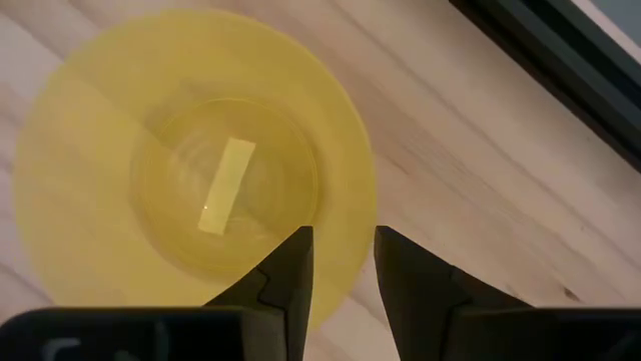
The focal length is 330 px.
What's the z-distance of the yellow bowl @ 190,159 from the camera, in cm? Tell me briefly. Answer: The yellow bowl @ 190,159 appears at a camera distance of 15.3 centimetres.
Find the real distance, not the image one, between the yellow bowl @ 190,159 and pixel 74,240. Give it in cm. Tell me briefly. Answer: The yellow bowl @ 190,159 and pixel 74,240 are 6.8 centimetres apart.
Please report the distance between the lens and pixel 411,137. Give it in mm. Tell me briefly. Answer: Seen from the camera, pixel 411,137 lies at a depth of 159 millimetres.
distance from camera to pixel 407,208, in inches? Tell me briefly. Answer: Along the camera's viewing axis, pixel 407,208 is 6.4 inches out.
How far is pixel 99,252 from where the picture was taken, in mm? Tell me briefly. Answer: Pixel 99,252 sits 154 millimetres from the camera.
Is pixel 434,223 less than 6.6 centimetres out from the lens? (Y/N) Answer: N
